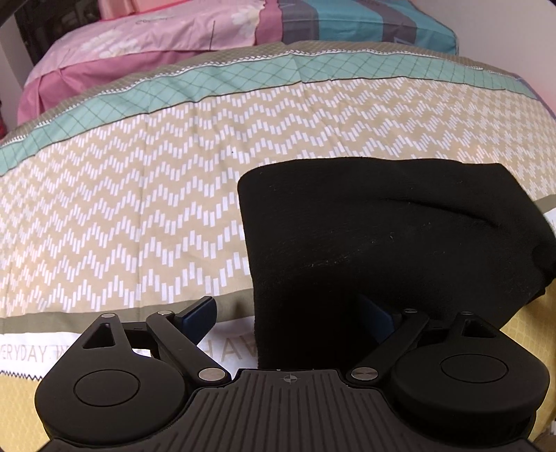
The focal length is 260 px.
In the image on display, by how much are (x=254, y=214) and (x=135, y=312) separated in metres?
0.134

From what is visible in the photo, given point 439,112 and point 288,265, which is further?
point 439,112

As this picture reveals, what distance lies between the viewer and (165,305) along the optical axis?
0.189 metres

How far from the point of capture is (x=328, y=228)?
0.156 metres

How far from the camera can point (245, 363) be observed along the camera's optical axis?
16.3cm

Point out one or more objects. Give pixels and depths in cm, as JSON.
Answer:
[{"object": "black pants", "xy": [382, 229], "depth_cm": 15.6}, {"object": "chevron bedspread", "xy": [121, 208], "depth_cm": 23.5}]

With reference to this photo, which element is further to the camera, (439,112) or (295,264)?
(439,112)

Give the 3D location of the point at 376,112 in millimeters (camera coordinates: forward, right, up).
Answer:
(292, 115, 157)

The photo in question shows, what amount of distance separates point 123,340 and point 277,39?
924mm

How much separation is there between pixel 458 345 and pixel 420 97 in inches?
14.77

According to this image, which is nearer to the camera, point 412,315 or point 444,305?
point 412,315

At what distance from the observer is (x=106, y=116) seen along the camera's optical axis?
28.8 cm

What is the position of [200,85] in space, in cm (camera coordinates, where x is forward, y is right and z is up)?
(32.2, -12.9, 22.1)

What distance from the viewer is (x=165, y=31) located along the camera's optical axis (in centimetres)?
57.9

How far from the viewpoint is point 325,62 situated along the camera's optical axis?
1.139 feet

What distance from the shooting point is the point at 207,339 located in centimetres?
17.4

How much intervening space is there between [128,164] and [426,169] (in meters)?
0.315

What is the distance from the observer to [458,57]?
40.9 cm
